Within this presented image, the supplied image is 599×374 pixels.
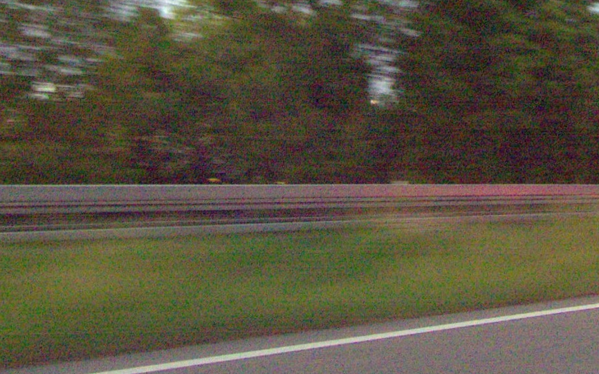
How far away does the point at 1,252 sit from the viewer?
687 centimetres

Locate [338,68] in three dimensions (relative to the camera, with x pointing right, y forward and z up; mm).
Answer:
(1490, 25971, 4377)

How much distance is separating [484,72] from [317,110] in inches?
292

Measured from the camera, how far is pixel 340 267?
26.5ft

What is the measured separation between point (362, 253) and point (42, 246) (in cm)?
385

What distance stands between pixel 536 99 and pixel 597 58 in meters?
3.10

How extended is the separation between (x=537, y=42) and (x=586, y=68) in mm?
2374

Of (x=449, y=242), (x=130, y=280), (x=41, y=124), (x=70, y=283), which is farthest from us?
(x=41, y=124)

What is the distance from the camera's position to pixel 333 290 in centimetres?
696

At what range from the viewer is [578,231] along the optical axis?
1076 centimetres

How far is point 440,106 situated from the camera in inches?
1128

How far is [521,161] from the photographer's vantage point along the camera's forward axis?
31516mm

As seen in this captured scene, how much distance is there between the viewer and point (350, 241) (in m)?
8.98

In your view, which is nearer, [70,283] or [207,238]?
[70,283]

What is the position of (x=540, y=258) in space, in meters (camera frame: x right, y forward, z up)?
(3.10, 8.91, -0.88)

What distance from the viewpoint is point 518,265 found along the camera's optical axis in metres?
8.45

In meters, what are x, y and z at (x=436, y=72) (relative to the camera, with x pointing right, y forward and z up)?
(4.72, 23.71, 3.82)

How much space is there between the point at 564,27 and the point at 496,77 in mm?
9415

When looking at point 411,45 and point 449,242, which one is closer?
point 449,242

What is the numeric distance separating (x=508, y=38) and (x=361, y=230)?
18686 millimetres

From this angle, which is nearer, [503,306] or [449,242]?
[503,306]

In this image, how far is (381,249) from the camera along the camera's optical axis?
871cm

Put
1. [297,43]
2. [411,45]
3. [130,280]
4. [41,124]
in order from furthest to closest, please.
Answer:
[297,43]
[411,45]
[41,124]
[130,280]
